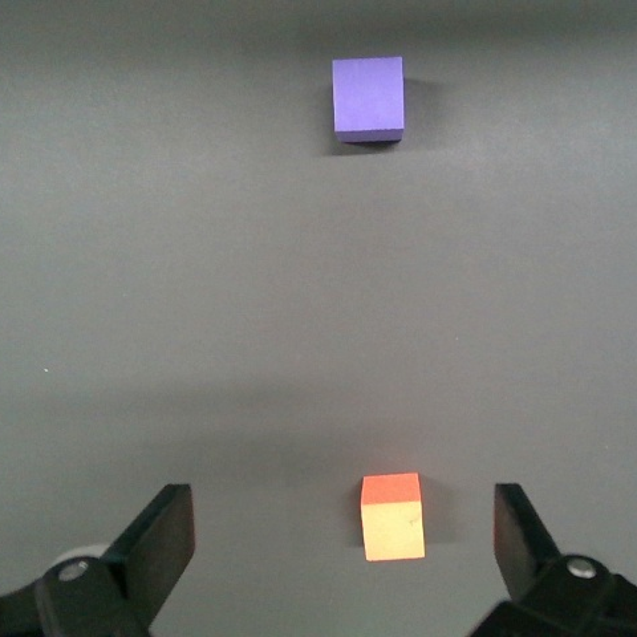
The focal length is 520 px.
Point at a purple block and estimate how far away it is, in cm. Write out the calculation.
Position in the image: (368, 82)
Opposite edges: (333, 101), (402, 99)
Apparent span = √((402 − 333)² + (101 − 99)²) = 69 px
Physical span ≈ 6.1 cm
Distance = focal length × physical span ÷ apparent span = 520 × 6.1 ÷ 69 = 46.0 cm
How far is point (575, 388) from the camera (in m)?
0.539
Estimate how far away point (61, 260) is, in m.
0.537
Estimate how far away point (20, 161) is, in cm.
52.1
